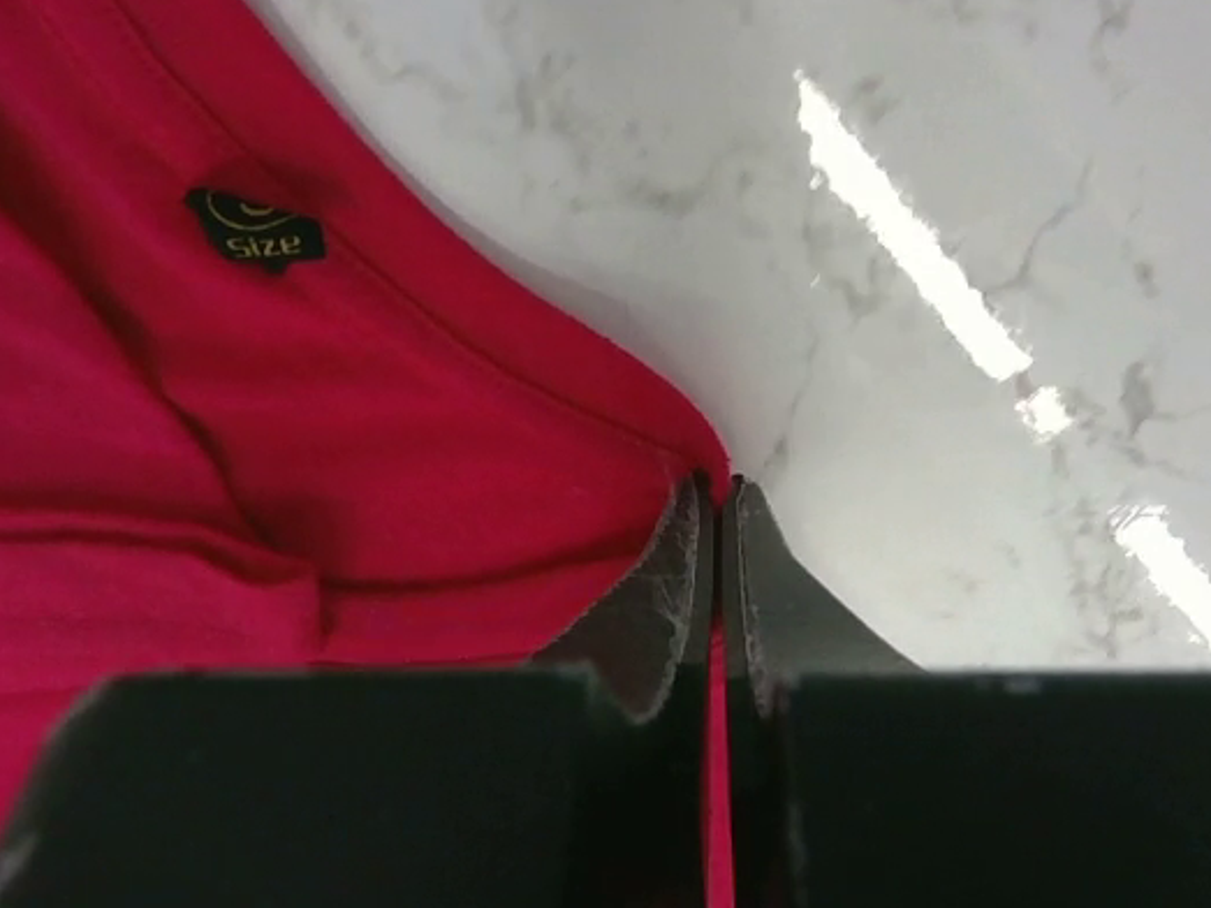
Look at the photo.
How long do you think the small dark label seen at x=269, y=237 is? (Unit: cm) Approximately 1.8 cm.
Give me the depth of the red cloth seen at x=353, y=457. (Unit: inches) Approximately 5.9 in.
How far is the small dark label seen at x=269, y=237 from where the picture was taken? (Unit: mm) Approximately 135 mm.
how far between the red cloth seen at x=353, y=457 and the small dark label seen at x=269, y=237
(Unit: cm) Approximately 3.8 cm.
